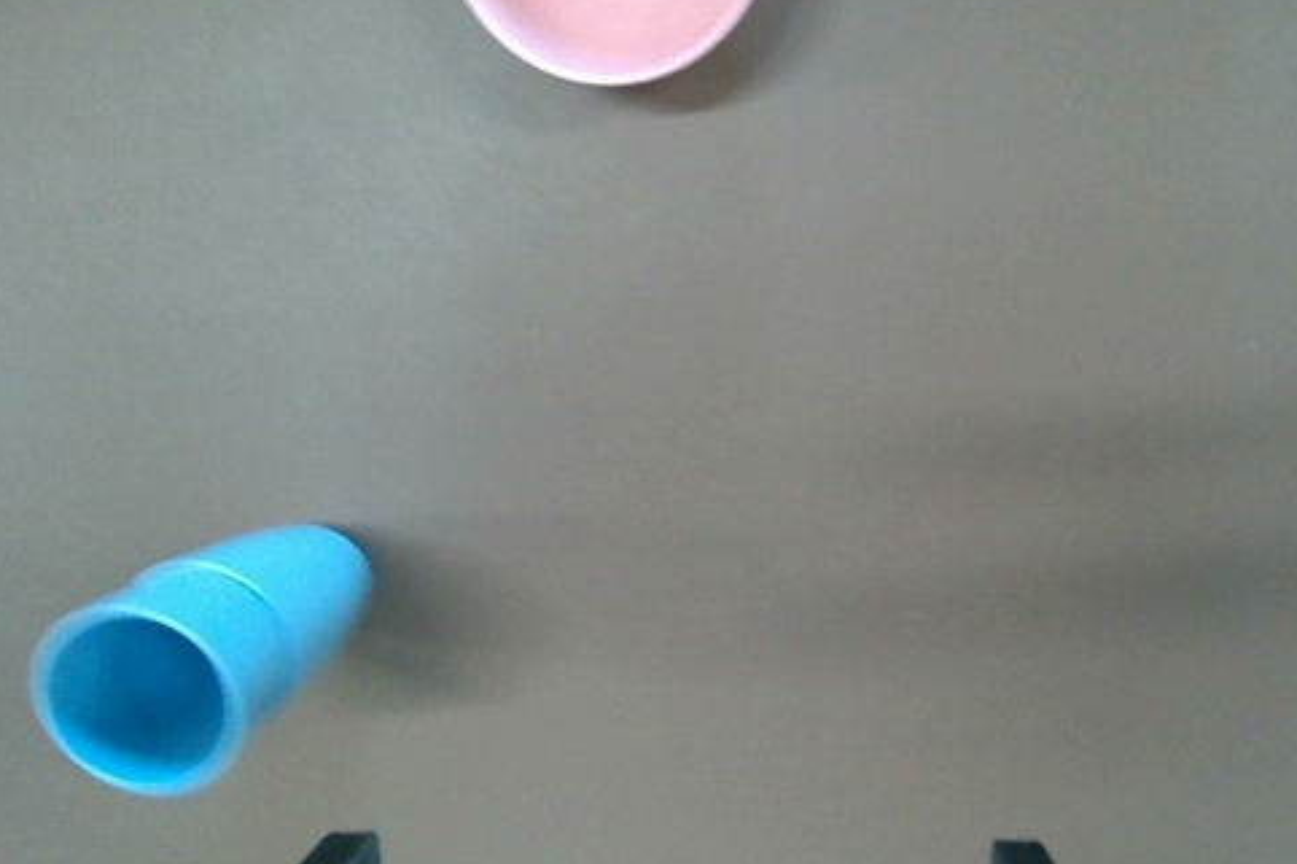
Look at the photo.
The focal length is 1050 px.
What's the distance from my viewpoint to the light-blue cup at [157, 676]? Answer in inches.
Around 18.2 inches.
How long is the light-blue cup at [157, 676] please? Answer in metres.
I'd put the light-blue cup at [157, 676] at 0.156 metres.
